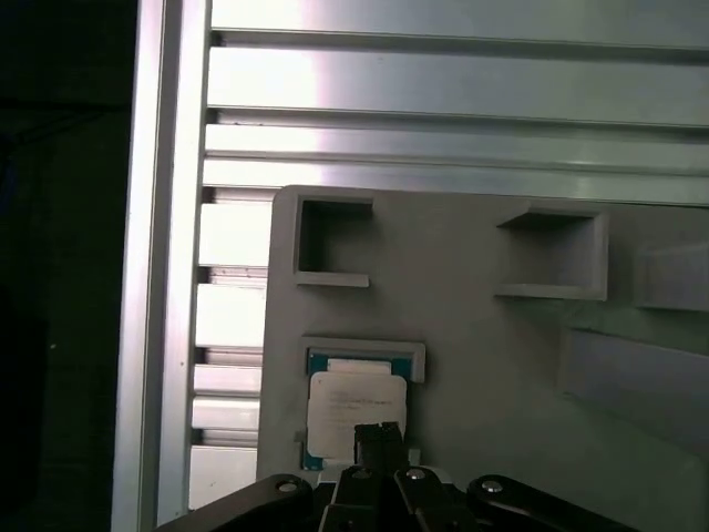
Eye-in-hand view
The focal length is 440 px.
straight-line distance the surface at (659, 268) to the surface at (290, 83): 19.5 centimeters
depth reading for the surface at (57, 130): 100.1 centimeters
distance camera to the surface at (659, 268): 19.6 centimeters
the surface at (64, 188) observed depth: 105.9 centimeters
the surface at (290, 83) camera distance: 22.1 centimeters
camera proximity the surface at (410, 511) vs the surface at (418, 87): The surface at (410, 511)
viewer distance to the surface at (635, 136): 22.0 centimeters
